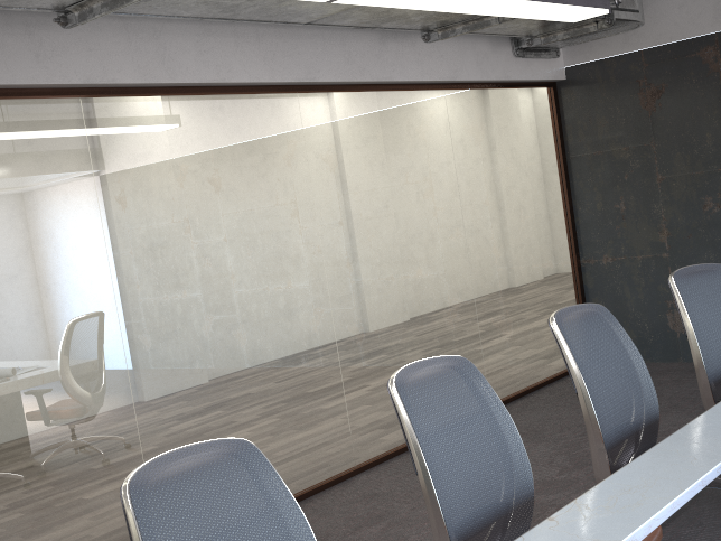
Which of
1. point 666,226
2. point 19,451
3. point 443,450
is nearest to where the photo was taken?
point 443,450

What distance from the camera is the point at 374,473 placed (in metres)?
6.19

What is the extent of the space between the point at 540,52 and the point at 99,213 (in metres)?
4.37

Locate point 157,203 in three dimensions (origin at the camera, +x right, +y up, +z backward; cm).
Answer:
(-107, 35, -522)

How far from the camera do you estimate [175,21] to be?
5.24 meters

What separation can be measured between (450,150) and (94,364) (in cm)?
337

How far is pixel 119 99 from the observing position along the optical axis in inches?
200

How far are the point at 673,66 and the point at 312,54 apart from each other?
3252mm

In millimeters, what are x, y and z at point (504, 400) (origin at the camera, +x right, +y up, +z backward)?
(1089, -983, -7499)

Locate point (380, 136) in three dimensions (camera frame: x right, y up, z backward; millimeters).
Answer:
(131, 897, -6649)

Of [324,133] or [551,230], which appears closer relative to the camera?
[324,133]

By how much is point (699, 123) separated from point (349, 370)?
3.53m

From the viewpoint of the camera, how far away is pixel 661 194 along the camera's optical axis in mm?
7987

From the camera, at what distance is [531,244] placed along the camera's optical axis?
800cm

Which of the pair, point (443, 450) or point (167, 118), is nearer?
point (443, 450)

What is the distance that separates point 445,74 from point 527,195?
4.77 feet

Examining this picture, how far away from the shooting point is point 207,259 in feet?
17.9

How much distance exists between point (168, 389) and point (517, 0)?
260cm

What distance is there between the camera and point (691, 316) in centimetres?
428

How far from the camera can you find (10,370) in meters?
4.52

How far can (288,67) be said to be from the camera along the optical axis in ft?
19.2

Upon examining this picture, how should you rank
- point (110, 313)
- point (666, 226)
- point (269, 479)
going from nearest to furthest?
point (269, 479) < point (110, 313) < point (666, 226)

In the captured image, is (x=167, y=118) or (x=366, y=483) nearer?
(x=167, y=118)
